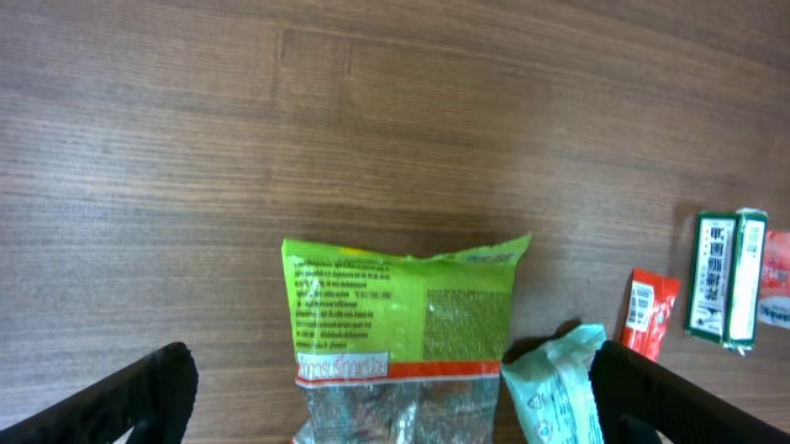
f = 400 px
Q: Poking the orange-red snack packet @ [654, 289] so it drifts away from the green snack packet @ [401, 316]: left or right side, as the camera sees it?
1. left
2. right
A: 1
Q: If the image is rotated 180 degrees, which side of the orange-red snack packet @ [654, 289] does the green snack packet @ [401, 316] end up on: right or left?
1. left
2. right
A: 2
